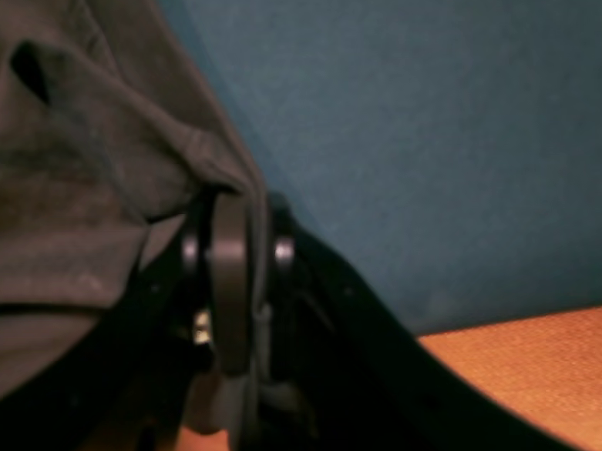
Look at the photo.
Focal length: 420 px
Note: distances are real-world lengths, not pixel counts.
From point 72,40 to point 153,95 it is 1.3 inches.
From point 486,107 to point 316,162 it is 1.8 inches.
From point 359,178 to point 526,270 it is 1.9 inches.
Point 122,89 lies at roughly 4.5 inches from the camera.
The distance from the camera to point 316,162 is 4.9 inches.
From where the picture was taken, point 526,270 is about 4.6 inches away.
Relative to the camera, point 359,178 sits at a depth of 4.9 inches.
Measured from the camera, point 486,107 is 4.4 inches away.
